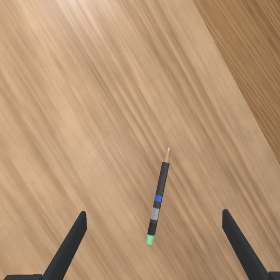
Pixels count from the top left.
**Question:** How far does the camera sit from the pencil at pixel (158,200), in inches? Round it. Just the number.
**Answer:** 9

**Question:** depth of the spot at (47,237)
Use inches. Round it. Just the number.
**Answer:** 9

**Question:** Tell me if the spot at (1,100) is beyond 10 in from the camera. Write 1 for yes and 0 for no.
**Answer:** 0

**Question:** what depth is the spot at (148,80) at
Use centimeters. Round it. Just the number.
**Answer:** 24

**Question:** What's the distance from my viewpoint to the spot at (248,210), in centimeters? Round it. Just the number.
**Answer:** 26

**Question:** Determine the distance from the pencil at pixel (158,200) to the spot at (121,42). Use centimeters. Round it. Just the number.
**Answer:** 15

